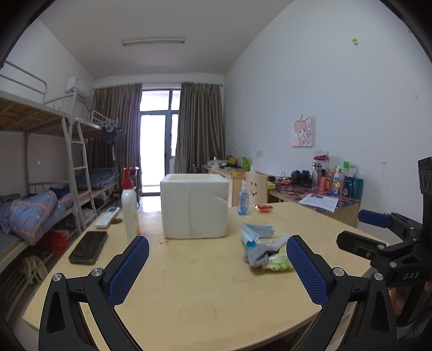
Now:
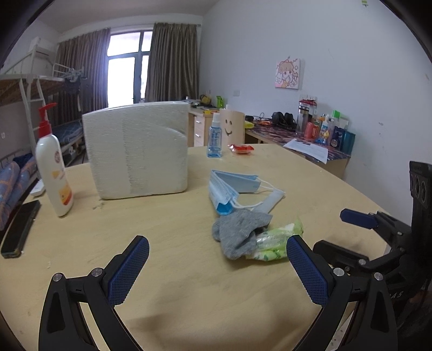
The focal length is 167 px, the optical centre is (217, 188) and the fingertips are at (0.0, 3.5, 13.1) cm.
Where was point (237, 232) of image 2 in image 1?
[257, 253]
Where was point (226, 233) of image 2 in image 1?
[251, 256]
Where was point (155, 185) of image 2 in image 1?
[206, 231]
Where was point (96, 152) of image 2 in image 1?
[167, 207]
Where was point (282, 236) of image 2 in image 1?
[284, 256]
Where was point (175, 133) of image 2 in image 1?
[221, 200]
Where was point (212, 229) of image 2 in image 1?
[243, 256]
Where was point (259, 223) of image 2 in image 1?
[270, 249]
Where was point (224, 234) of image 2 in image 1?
[250, 256]
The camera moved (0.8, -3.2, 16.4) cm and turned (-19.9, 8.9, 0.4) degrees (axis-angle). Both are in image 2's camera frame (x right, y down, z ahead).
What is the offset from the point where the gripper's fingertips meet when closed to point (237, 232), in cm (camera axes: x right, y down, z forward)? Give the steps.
Same point in image 1: (257, 253)
Lens distortion: too large to triangulate
Estimated depth: about 17.0 cm
Right of the camera: about 2.1 cm
Down from the camera: about 4.7 cm
From the fingertips = (right, down, depth) - fingertips = (2.1, 4.7, 17.0) - (0.0, 3.5, 13.1) = (2.1, 1.2, 3.9) cm
Between the fingers? no
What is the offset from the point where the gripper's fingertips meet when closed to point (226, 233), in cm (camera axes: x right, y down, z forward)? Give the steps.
Same point in image 1: (251, 256)
Lens distortion: too large to triangulate
Estimated depth: about 19.0 cm
Right of the camera: about 1.0 cm
Down from the camera: about 5.4 cm
From the fingertips = (right, down, depth) - fingertips = (1.0, 5.4, 19.0) - (0.0, 3.5, 13.1) = (1.0, 1.9, 5.9) cm
Between the fingers? no
